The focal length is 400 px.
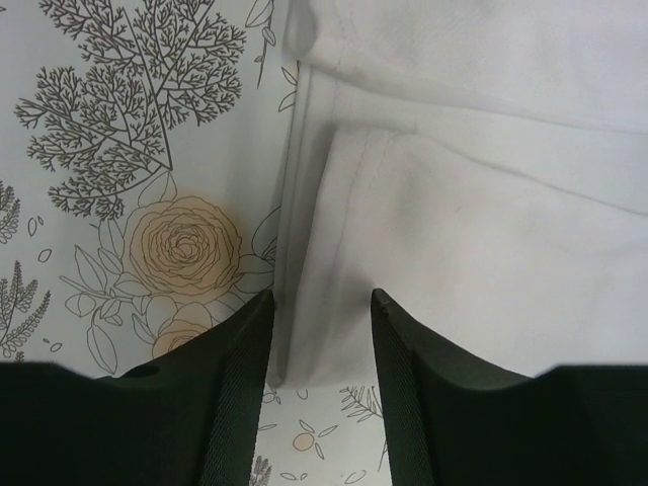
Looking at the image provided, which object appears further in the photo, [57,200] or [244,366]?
[57,200]

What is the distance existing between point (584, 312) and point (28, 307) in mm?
229

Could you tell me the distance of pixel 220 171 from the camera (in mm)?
138

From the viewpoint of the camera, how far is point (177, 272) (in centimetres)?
14.4

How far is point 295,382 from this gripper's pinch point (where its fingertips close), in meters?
0.036

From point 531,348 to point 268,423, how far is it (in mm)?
123

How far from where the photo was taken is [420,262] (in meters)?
0.156

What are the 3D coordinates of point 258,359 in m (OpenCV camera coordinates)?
(-0.018, 0.031, 0.109)

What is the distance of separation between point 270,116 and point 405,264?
0.242 feet

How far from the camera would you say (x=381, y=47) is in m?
0.135

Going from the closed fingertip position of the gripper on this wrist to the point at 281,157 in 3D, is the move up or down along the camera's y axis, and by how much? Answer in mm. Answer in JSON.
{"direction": "up", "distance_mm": 51}

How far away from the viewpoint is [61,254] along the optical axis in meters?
0.135

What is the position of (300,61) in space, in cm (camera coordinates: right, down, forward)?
(-0.8, -6.3, 13.3)

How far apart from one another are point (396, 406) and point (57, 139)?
0.129 meters

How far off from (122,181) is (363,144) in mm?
82

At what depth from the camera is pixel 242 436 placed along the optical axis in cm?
9.0

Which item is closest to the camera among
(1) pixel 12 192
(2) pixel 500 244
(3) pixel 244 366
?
(3) pixel 244 366

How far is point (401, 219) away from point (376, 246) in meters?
0.014

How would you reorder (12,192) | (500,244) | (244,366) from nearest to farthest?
(244,366), (12,192), (500,244)

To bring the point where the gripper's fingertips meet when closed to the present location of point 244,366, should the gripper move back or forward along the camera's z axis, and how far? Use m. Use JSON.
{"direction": "back", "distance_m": 0.057}

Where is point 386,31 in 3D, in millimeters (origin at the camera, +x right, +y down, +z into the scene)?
(21, -74, 135)

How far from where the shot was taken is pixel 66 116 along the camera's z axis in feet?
0.410

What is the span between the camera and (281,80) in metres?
0.134

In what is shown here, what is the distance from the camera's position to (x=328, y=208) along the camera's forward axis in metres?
0.135

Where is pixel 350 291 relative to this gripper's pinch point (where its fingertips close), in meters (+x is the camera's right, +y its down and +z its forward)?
(0.011, -0.003, 0.000)

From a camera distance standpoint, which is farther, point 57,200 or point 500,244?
point 500,244

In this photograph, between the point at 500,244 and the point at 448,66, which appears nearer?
the point at 448,66
